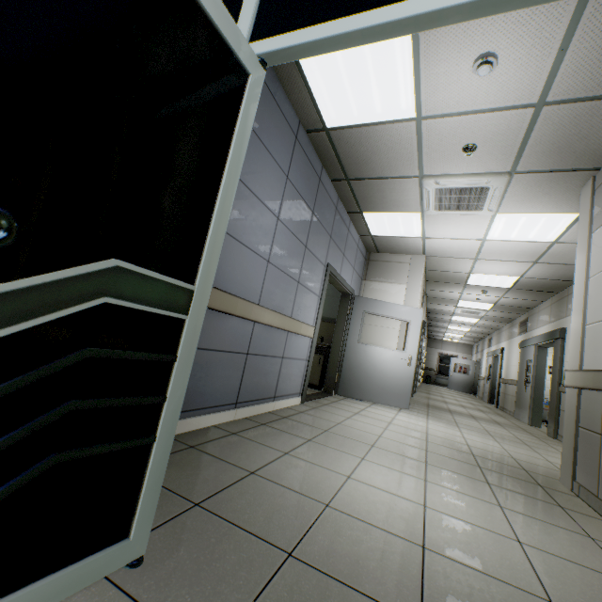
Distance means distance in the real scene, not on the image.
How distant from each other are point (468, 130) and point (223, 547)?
3855 millimetres

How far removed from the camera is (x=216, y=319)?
2.54m

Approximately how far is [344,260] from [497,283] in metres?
4.47

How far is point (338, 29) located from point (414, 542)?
228 centimetres

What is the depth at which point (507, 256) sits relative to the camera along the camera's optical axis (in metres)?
5.79

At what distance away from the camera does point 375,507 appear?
69.4 inches

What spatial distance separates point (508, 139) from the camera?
3072mm

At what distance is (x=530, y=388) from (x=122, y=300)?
10027 millimetres

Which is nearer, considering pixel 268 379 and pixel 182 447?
pixel 182 447

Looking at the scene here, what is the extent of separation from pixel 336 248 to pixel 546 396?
10199mm

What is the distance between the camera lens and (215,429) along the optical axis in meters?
2.55

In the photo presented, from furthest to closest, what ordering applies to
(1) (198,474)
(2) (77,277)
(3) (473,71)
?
1. (3) (473,71)
2. (1) (198,474)
3. (2) (77,277)

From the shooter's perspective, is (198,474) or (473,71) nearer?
(198,474)

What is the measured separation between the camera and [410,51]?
2.41 m

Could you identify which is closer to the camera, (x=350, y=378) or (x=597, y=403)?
(x=597, y=403)

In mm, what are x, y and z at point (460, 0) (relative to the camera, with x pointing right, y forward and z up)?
(507, 957, 955)

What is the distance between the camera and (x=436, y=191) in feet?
13.4

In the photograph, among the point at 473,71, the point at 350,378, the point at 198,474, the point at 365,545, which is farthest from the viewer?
the point at 350,378

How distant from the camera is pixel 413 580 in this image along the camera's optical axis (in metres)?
1.22

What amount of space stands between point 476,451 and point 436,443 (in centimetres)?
48

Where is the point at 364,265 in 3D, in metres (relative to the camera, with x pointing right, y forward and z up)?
(1.49, 7.05, 0.83)

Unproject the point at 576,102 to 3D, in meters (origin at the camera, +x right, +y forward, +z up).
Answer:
(2.33, 2.55, 1.68)

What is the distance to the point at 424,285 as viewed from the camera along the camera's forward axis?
867 centimetres
